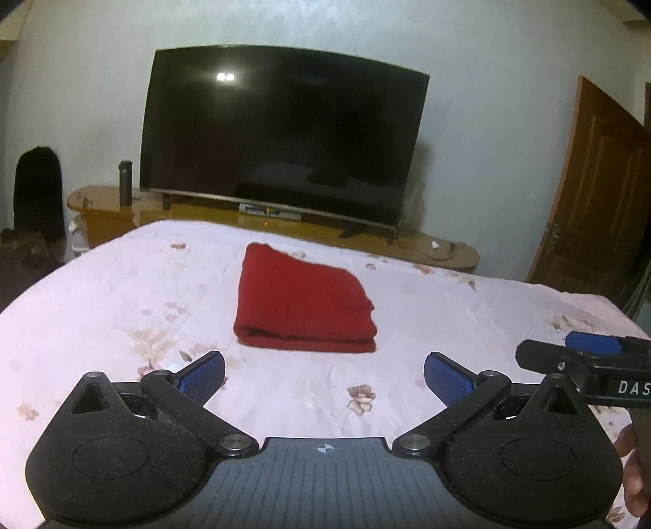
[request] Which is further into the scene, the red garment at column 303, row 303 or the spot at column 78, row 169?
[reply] The spot at column 78, row 169
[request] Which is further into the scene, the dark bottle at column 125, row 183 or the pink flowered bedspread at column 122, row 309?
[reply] The dark bottle
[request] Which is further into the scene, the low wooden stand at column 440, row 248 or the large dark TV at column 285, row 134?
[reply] The low wooden stand
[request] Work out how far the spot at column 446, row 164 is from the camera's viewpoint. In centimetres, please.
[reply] 141.7 centimetres
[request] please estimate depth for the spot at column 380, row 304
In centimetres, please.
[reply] 64.8 centimetres
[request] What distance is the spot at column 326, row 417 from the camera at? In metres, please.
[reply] 0.366 metres
